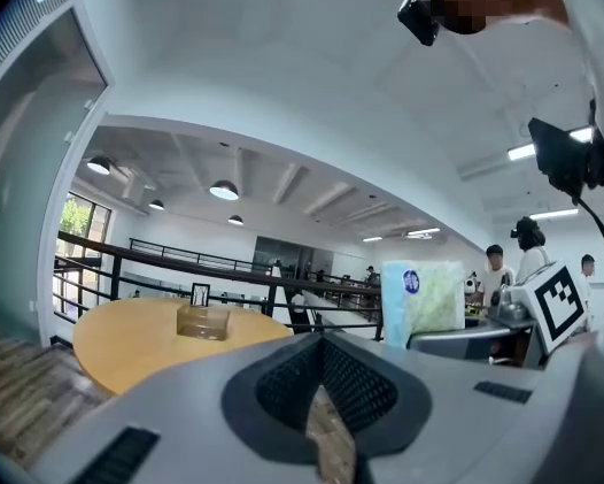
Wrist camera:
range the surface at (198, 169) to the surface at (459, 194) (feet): 18.9
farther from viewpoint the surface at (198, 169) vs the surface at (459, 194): surface at (198, 169)
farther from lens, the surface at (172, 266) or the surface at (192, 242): surface at (192, 242)
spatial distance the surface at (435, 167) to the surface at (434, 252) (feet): 11.5
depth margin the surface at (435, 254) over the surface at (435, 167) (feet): 7.8
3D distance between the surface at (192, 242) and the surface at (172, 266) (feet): 14.3
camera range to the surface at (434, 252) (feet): 14.7
